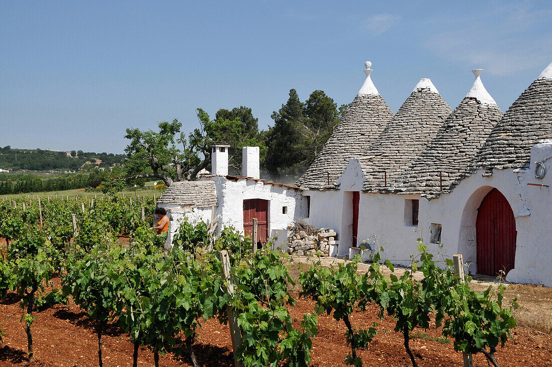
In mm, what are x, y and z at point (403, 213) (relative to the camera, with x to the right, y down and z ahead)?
(3729, 868, 13070)

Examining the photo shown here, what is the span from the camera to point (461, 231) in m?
11.5

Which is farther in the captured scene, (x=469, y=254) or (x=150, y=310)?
(x=469, y=254)

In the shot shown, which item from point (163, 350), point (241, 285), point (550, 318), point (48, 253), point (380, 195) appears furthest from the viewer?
point (380, 195)

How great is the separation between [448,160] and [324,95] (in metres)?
29.6

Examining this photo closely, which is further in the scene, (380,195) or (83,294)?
(380,195)

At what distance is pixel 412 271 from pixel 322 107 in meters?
36.2

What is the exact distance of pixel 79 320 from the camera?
8.05 metres

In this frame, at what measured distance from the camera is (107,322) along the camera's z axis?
7863mm

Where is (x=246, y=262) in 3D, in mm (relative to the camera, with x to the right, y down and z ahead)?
(-458, 1208, 6836)

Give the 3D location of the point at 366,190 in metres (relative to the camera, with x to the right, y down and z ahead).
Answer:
(2.81, 0.20, 13.84)

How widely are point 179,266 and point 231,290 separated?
1.41 meters

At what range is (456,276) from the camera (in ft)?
15.7

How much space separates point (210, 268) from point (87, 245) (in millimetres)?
9146

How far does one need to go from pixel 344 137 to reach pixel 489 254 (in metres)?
7.28

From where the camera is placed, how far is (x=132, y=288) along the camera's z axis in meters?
5.62

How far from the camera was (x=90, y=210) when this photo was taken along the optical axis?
19812 millimetres

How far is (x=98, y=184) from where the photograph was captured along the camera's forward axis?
5856 cm

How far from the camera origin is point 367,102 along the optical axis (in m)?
17.5

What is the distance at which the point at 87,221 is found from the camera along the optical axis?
571 inches

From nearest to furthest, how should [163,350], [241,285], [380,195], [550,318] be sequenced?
[241,285] → [163,350] → [550,318] → [380,195]

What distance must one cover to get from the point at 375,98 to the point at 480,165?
7.37 metres

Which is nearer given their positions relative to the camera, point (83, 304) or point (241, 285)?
point (241, 285)
